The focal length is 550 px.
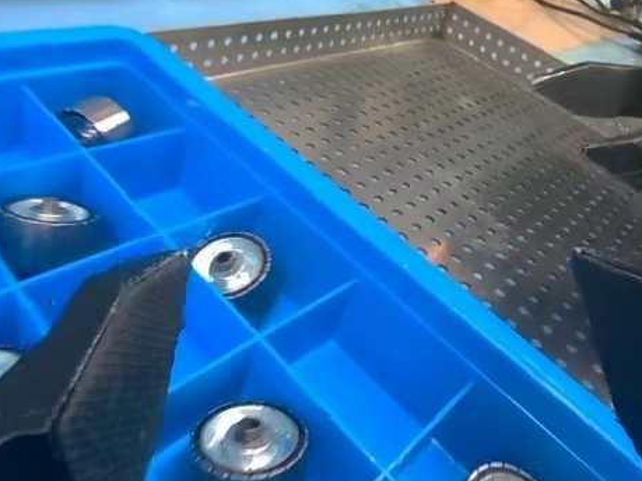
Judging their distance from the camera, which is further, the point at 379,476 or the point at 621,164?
the point at 621,164

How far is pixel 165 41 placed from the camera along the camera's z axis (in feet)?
1.122

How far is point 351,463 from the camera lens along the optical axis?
0.549 feet

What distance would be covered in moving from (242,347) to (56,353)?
4.42 inches

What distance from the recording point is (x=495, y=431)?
19.1 cm

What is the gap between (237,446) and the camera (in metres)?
0.162

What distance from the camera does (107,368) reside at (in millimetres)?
70

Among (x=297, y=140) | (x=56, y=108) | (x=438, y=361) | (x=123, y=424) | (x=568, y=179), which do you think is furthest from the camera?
(x=568, y=179)

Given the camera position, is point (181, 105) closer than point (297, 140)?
Yes

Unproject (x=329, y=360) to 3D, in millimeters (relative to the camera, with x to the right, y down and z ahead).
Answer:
(3, 48, 222)

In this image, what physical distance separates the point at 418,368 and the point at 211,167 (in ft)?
0.421

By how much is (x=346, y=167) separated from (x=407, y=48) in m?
0.253

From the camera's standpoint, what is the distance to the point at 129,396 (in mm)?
76

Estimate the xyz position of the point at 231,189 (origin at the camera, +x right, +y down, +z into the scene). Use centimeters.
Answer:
(-4.1, -2.3, 24.8)

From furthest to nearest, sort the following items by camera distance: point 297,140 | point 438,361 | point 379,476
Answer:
point 297,140 → point 438,361 → point 379,476

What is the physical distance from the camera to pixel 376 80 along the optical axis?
45.5 centimetres

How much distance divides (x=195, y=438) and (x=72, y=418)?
0.357 ft

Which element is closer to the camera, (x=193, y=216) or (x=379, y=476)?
(x=379, y=476)

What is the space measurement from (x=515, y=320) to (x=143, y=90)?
0.220m

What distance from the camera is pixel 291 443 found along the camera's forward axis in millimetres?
166

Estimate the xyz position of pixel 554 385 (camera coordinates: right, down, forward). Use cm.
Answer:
(7.6, 4.7, 17.9)

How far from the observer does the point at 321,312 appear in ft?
0.674

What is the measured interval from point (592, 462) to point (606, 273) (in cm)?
11.6
